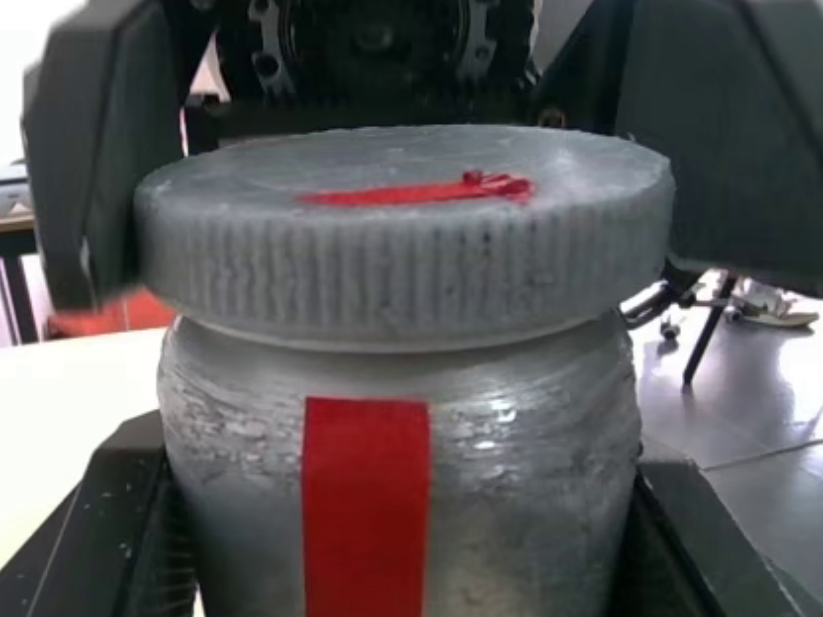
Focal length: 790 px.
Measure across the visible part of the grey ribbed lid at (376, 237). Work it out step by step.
True span ≈ 4.3 cm
Edges: (141, 237), (665, 237)
Apparent span = 665 − 141 = 524 px
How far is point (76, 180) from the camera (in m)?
0.06
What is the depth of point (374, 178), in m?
0.07
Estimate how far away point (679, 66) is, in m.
0.08
